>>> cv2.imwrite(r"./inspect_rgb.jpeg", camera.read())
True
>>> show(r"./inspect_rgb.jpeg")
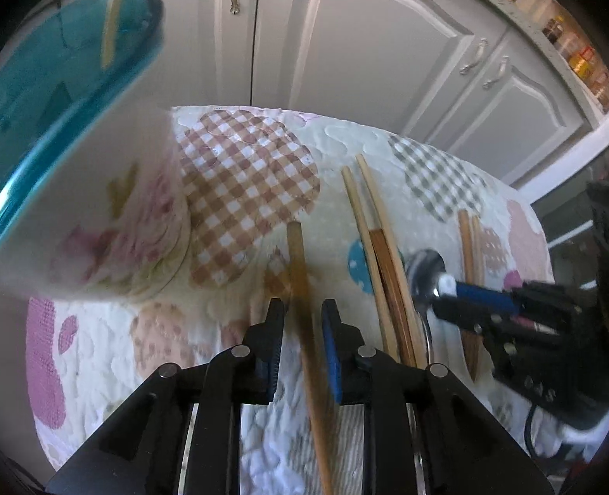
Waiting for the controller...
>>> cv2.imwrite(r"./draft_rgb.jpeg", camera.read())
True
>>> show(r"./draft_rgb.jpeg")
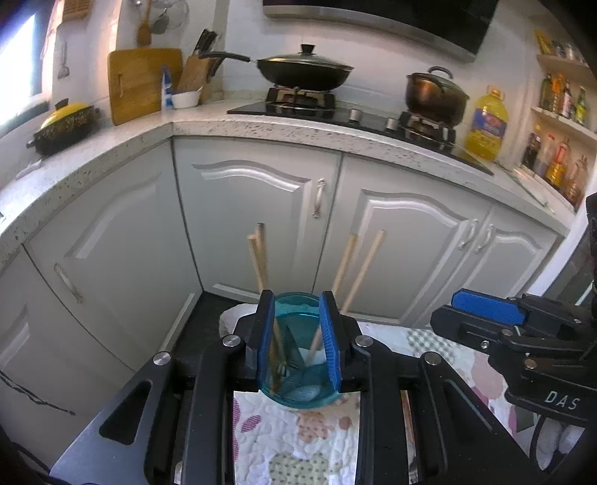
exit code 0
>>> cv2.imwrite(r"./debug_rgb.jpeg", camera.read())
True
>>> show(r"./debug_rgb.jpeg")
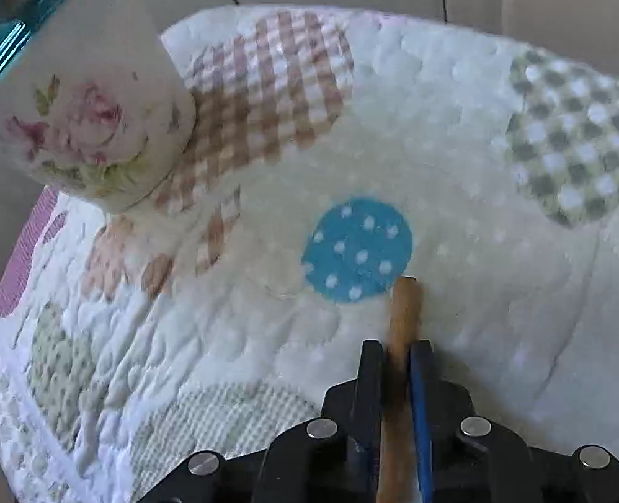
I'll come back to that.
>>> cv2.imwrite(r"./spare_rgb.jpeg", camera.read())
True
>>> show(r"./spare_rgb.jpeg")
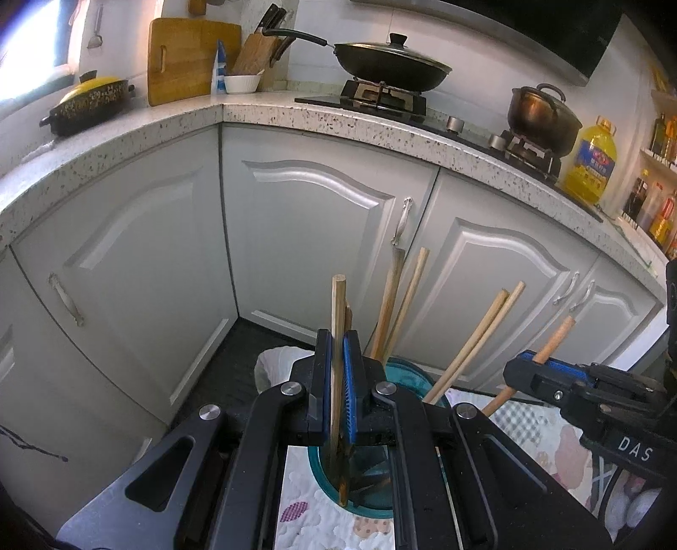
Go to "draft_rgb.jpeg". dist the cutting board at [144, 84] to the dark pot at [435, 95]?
I'd say 97.1 centimeters.
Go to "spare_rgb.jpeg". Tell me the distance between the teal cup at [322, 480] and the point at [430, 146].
About 44.2 centimeters, straight-line.
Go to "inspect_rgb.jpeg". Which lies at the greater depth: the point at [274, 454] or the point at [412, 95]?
The point at [412, 95], it's more distant.
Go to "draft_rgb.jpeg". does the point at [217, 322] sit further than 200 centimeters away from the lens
No.
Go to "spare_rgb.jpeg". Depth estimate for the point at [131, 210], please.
The camera is 31.8 centimeters from the point at [131, 210].
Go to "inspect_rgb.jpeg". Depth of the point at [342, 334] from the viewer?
About 9.1 centimeters.
